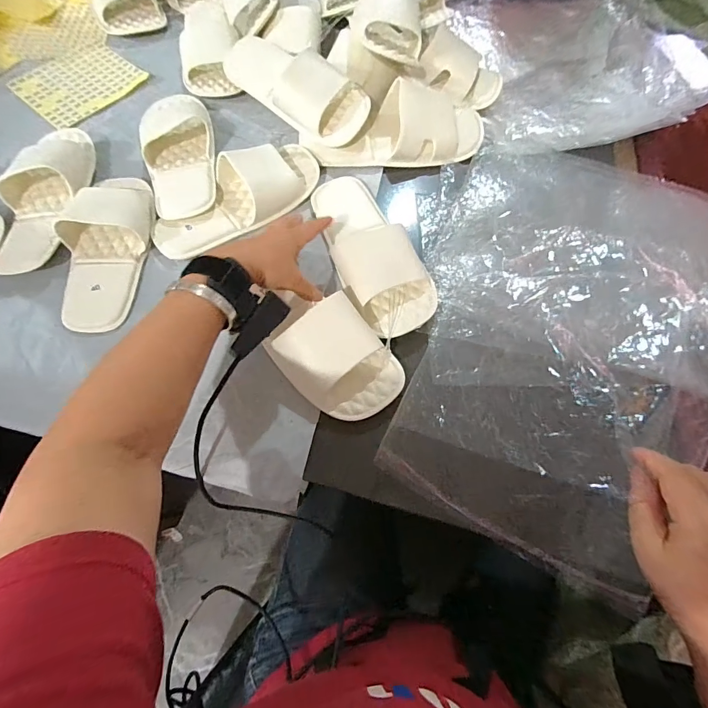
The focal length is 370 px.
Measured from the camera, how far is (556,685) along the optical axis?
402 millimetres

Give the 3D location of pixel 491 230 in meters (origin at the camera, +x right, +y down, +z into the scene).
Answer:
(0.186, -0.168, 0.504)

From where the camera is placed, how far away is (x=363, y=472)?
0.395 m

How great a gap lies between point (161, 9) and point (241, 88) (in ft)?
0.938

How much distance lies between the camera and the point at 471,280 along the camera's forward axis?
47.3 cm

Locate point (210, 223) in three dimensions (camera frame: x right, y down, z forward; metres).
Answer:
(-0.193, -0.175, 0.499)

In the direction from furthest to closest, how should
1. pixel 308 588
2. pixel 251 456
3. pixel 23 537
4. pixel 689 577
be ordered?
pixel 308 588 → pixel 251 456 → pixel 689 577 → pixel 23 537

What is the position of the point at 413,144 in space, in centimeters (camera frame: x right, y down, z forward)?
(8.7, -30.7, 54.6)

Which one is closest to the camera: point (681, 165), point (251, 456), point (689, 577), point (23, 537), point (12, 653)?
point (12, 653)

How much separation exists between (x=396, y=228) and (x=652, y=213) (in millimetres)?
373

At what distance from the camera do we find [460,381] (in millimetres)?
431

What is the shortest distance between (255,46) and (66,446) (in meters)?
0.655

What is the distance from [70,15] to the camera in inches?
27.20

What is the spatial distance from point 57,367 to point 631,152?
0.868 metres

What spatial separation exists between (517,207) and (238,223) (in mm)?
383

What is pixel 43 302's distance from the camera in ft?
1.468

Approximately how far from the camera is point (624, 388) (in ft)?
1.116

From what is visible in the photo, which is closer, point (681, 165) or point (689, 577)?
point (689, 577)

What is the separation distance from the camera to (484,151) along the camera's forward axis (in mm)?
565

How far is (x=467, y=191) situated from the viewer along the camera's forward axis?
536 mm

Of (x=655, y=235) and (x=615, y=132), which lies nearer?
(x=655, y=235)

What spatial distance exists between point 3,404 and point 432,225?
556 mm

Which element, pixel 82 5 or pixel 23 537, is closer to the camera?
pixel 23 537
